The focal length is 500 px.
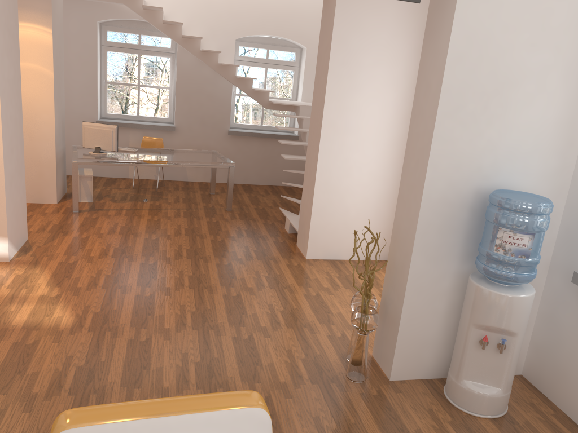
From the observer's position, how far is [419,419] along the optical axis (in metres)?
3.27

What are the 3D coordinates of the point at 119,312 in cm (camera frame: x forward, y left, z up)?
(425, 144, -82)

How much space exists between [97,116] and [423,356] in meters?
7.19

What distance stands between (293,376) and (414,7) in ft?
13.3

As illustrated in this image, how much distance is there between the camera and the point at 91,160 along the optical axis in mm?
6692

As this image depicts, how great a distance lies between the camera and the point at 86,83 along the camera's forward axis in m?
8.49

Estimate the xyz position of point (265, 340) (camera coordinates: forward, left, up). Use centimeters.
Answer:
(404, 19, -100)

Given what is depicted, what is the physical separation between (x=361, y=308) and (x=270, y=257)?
2508 millimetres

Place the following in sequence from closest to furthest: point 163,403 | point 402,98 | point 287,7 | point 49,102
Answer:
point 163,403 < point 402,98 < point 49,102 < point 287,7

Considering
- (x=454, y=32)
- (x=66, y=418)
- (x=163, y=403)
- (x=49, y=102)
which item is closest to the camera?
(x=66, y=418)

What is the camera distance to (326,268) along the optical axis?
5739 millimetres

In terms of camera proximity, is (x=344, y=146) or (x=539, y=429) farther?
(x=344, y=146)

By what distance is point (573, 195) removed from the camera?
349 centimetres

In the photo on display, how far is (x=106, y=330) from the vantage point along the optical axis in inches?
155

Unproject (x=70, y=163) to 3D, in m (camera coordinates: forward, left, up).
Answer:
(8.80, 3.84, 0.94)

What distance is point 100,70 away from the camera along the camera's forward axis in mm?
8787

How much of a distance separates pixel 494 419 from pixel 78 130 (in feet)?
25.8

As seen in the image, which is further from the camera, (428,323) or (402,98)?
(402,98)

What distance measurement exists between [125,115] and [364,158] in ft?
17.1

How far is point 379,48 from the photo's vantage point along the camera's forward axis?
543cm

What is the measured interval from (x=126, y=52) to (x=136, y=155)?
2.64 metres

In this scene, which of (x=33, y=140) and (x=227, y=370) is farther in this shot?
(x=33, y=140)

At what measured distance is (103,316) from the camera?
13.6 feet
